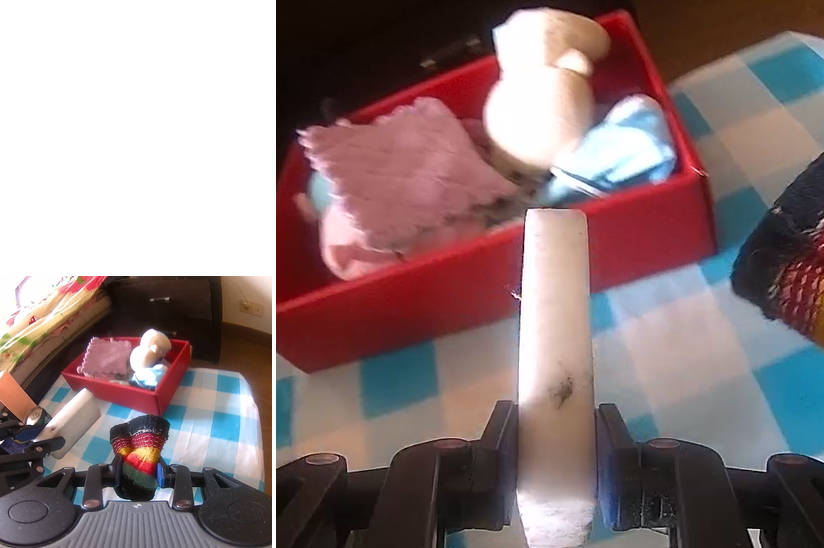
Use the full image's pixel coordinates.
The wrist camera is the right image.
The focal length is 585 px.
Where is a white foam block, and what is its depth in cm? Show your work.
Position in the image: (554, 335)
Edge pixels: (517, 379), (593, 378)
Span in pixels = √((593 - 517)² + (379 - 378)²) = 76 px
True span ≈ 2.0 cm
Depth = focal length × true span / span in pixels = 585 × 2.0 / 76 = 15.4 cm
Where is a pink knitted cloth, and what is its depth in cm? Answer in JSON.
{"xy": [399, 171], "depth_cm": 33.9}
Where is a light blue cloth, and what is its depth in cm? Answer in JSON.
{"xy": [625, 147], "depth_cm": 31.3}
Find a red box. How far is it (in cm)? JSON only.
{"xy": [484, 288], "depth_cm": 33.1}
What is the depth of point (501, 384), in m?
0.34
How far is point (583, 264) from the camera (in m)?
0.17
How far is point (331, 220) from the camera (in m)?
0.34
